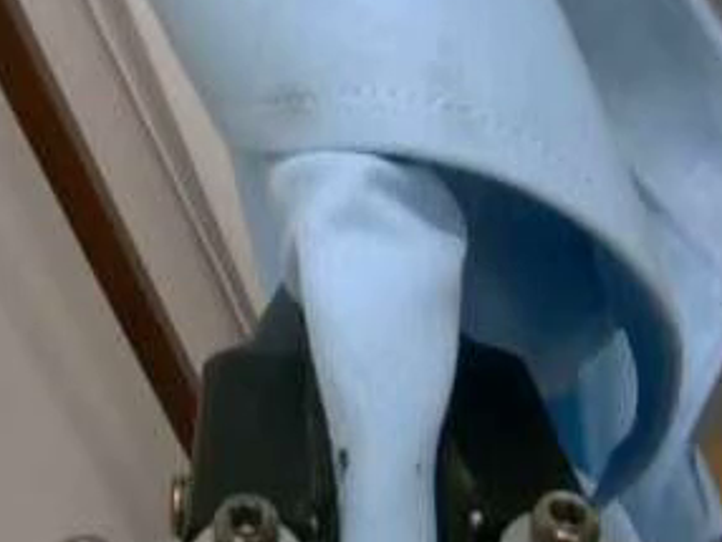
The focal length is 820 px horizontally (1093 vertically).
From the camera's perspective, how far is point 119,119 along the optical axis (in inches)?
42.08

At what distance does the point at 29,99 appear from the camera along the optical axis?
670mm

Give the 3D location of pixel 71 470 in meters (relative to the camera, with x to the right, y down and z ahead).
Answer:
(-0.303, 0.156, 0.818)

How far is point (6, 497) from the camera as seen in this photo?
2.330ft

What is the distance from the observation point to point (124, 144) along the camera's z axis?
3.505ft

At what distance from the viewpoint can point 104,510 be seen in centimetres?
85.4

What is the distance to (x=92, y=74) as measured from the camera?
103.0cm

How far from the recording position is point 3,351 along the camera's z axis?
0.760 meters

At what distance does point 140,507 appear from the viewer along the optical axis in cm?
92.4

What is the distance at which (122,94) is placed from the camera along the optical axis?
1.092 metres

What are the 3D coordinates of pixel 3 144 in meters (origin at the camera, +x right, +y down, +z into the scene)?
(-0.379, -0.101, 0.836)
